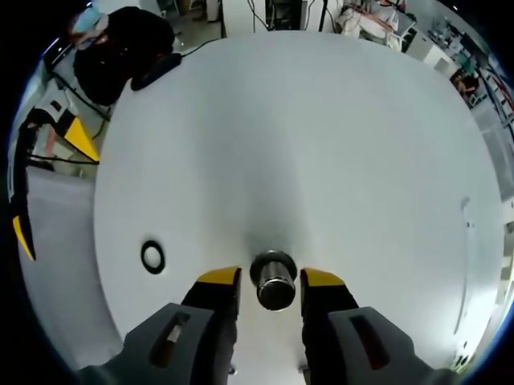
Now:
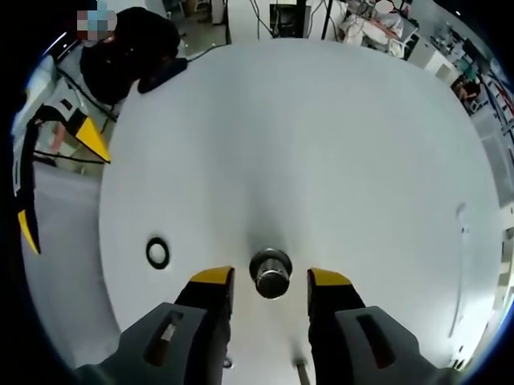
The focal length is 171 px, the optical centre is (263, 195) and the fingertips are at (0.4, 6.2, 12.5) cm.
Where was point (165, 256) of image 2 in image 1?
[161, 260]
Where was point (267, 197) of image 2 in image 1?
[267, 195]
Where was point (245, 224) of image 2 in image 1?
[244, 224]
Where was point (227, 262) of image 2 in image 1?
[230, 264]
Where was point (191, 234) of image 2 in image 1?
[187, 236]
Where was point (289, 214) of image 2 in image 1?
[291, 213]
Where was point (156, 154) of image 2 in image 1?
[149, 152]
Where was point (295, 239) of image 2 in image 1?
[298, 240]
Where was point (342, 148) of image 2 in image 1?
[344, 143]
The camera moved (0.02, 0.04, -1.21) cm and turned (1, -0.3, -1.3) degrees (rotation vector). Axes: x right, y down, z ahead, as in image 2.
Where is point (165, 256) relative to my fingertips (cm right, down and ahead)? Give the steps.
In image 1: (161, 260)
Lens distortion: too large to triangulate
Estimated depth ≈ 15.1 cm
Right of the camera ≈ -10.3 cm
Down from the camera ≈ 6.5 cm
Offset = (right, down, depth) - fingertips = (-10.3, 6.5, 15.1) - (0.4, 6.2, 12.5) = (-10.7, 0.3, 2.6) cm
If I closed now, would that point be between the fingertips? no
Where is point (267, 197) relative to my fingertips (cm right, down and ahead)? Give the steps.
In image 1: (267, 195)
Lens distortion: small
Without the rotation = (267, 195) rotated by (-1, 0.3, 1.3) degrees = (268, 198)
Shift in x = 268 - 267 = 1 px, too small to triangulate
Estimated depth ≈ 16.4 cm
Right of the camera = (x - centre x) * depth / focal length = (267 - 263) * 16.4 / 171 = 0.4 cm
Down from the camera = (y - centre y) * depth / focal length = (197 - 195) * 16.4 / 171 = 0.2 cm
Offset = (right, down, depth) - fingertips = (0.4, 0.2, 16.4) - (0.4, 6.2, 12.5) = (0.0, -6.0, 3.9) cm
If I closed now, would that point be between the fingertips? no
